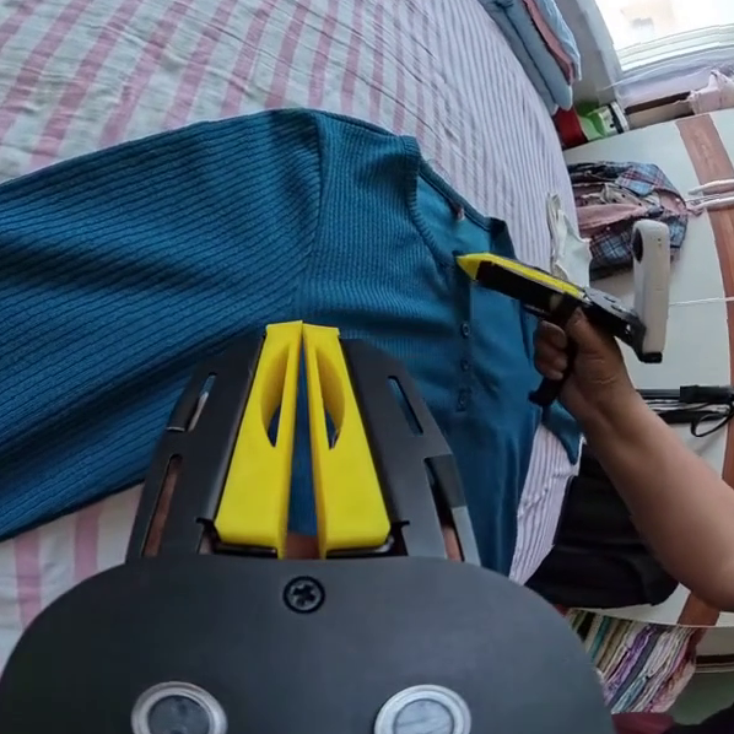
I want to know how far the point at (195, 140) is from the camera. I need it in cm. Approximately 21.0 cm.
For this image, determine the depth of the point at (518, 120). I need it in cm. Maybe 85.3 cm.
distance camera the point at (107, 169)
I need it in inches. About 6.5 in from the camera.
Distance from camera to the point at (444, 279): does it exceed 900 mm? No.
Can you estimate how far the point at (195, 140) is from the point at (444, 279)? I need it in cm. It comes to 34.1 cm.
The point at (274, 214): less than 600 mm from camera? Yes.
